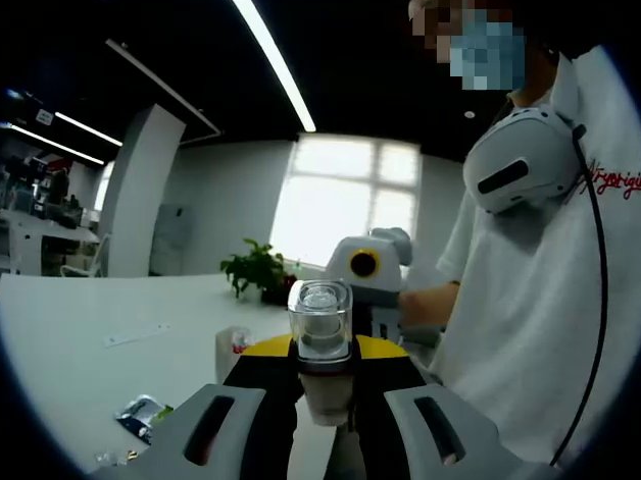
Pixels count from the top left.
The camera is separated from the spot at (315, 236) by 273 centimeters.
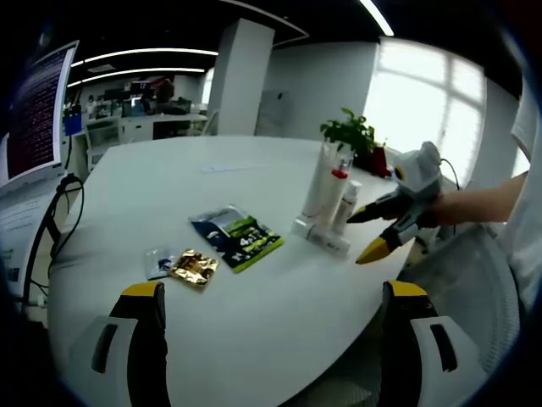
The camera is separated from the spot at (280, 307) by 22 centimeters.
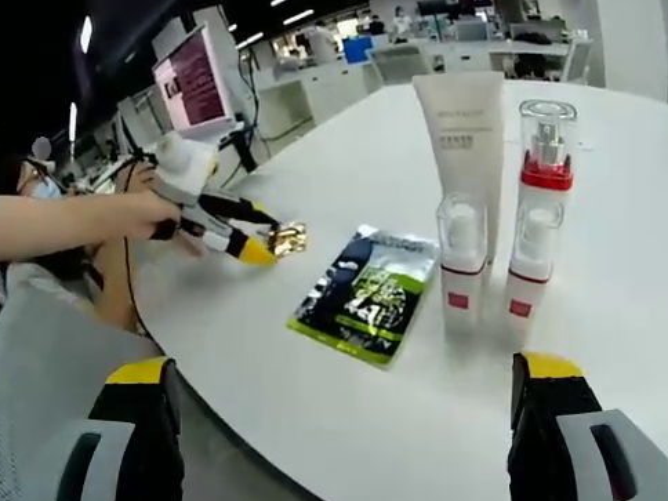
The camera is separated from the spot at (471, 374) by 19 centimeters.
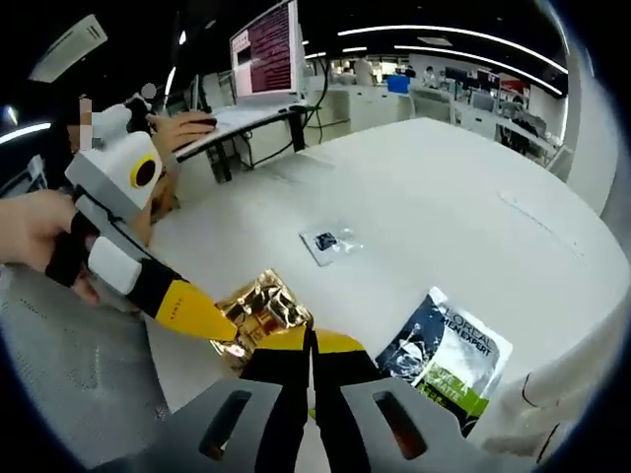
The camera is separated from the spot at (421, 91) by 134 centimeters.
